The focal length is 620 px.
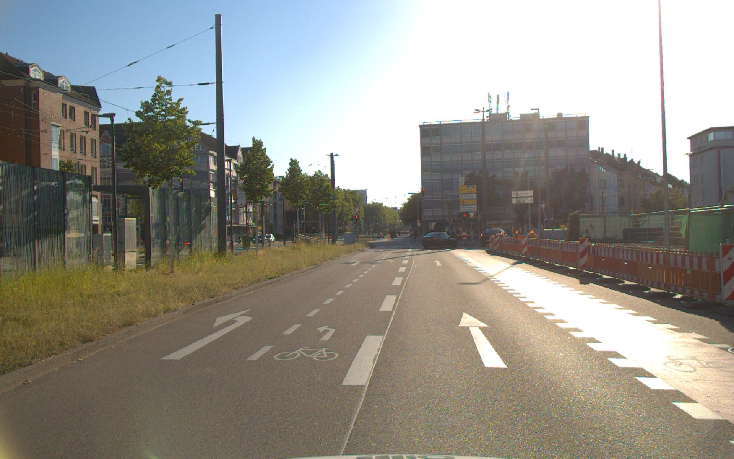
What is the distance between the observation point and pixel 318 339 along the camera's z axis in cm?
893

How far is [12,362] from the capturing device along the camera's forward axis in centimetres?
680

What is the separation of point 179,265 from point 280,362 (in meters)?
14.3

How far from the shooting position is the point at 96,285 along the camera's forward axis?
536 inches

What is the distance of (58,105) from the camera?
65.6 metres

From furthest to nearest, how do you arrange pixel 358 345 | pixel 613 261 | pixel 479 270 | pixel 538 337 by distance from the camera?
pixel 479 270, pixel 613 261, pixel 538 337, pixel 358 345

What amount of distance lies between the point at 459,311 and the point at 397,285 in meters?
6.25

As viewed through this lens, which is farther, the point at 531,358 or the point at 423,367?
the point at 531,358

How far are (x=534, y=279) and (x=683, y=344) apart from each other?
11464 millimetres

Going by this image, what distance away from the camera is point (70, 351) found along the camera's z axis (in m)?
7.63

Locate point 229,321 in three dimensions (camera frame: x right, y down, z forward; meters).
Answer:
(-2.52, 1.60, 10.80)

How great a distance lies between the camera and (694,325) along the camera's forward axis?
1014 centimetres

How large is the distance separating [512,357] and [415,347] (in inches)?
53.4

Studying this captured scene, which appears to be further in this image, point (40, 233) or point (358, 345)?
point (40, 233)

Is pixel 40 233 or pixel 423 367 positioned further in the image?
pixel 40 233

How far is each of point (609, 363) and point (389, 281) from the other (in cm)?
1250

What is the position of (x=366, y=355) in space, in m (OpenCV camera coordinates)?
(-0.08, 1.54, 7.70)

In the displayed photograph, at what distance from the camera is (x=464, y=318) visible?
11.1m

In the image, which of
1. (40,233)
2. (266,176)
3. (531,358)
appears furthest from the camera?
(266,176)

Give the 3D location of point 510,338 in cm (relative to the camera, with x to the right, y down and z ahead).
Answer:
(199, 155, 892)

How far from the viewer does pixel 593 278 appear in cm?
2017

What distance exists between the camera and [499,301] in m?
13.9

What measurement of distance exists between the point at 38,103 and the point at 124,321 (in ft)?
203
